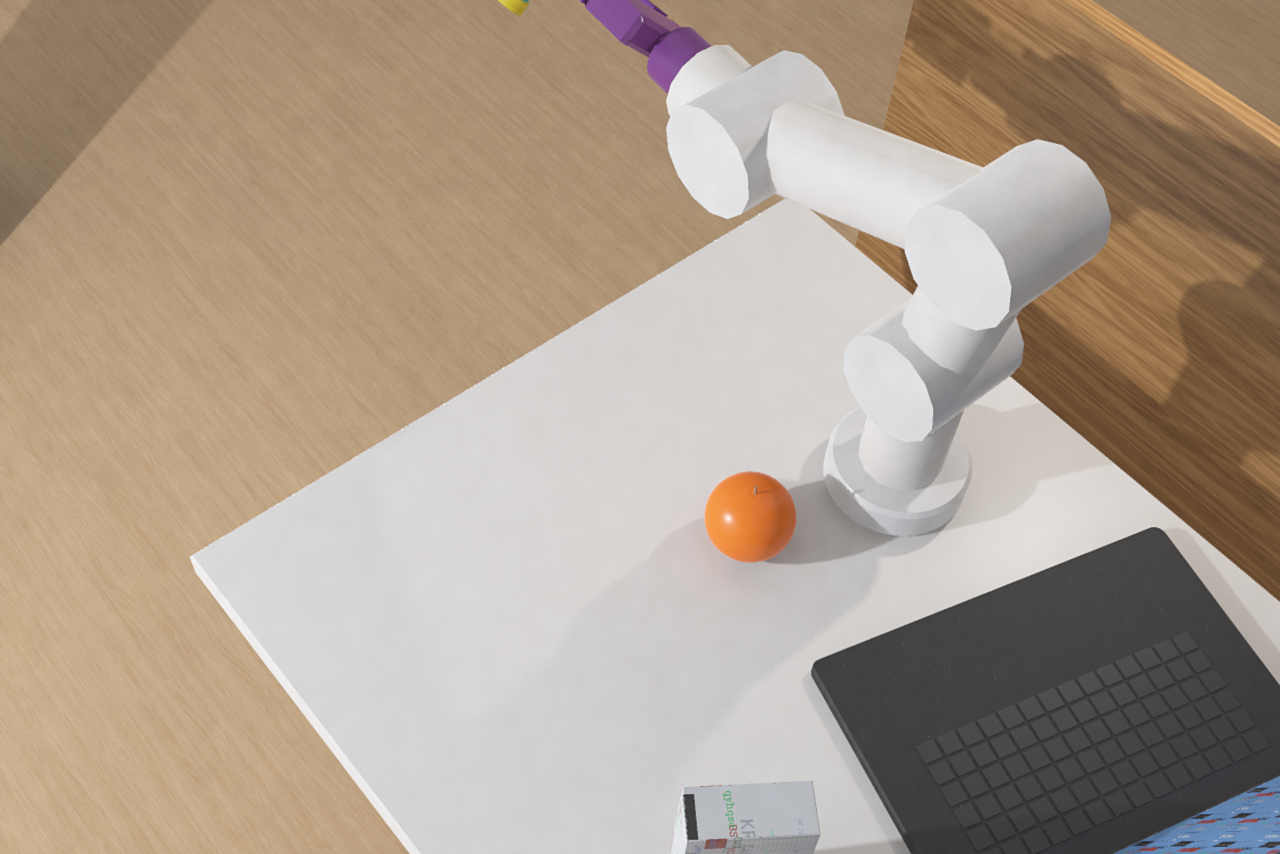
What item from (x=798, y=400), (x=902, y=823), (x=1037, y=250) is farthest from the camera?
(x=798, y=400)

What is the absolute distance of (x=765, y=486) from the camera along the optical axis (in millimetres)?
1256

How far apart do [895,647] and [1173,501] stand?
47.9 centimetres

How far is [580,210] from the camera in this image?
276.6 cm

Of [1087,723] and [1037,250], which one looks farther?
[1087,723]

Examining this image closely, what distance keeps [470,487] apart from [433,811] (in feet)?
0.972

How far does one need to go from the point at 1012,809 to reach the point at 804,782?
0.238m

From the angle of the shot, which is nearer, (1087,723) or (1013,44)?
(1087,723)

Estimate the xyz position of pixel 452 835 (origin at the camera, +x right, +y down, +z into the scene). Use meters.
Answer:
(-0.141, 0.308, 1.141)

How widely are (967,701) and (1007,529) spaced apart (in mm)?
182

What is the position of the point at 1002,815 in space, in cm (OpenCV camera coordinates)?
(27.7, 29.7, 115.8)

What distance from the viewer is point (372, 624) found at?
1242 mm

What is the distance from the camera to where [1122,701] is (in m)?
1.219

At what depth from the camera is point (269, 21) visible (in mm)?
3031

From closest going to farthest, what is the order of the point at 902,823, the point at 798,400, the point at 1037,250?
the point at 1037,250, the point at 902,823, the point at 798,400

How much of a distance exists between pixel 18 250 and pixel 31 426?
1.287 ft

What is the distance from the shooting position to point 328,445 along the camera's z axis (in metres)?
2.434

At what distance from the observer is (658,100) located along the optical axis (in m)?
2.949

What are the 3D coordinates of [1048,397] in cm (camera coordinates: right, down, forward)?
(44.1, -3.2, 163.2)

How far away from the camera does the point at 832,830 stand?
1157 millimetres

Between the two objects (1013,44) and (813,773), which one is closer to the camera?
(813,773)

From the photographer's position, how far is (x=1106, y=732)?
1.202 meters

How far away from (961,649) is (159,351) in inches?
66.98
